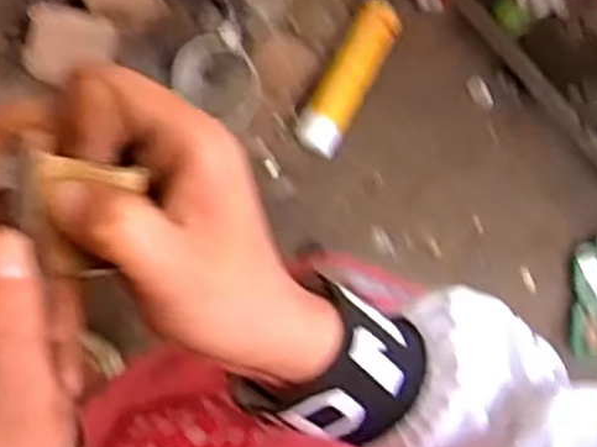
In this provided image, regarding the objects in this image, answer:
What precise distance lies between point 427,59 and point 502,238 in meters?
0.35

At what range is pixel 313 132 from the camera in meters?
1.53

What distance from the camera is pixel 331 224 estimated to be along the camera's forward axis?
153.8cm

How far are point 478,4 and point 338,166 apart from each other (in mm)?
373

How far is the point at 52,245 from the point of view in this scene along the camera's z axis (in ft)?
0.87

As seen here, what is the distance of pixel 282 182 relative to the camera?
153.8 cm

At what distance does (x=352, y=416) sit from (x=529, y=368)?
104 millimetres

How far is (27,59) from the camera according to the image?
1458 mm

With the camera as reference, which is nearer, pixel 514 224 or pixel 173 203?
pixel 173 203

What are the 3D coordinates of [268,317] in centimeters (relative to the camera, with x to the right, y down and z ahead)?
(-1.1, 3.4, 30.6)

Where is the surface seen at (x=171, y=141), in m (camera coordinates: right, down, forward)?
(-0.042, -0.027, 0.283)

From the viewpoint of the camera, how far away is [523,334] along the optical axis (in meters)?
0.41

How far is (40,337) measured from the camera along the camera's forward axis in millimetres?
269

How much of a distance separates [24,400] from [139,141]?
0.296ft

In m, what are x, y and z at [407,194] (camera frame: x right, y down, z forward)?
(0.198, -0.053, 1.526)

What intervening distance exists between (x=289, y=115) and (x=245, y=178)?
1.24 m

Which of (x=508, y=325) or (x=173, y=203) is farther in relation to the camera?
(x=508, y=325)

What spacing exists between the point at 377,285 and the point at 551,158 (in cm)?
77.9

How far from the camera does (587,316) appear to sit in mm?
1524

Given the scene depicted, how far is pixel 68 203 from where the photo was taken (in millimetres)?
262

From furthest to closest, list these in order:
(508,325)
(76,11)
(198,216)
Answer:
1. (76,11)
2. (508,325)
3. (198,216)

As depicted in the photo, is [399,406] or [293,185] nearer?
[399,406]

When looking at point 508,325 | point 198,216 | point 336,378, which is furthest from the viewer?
point 508,325
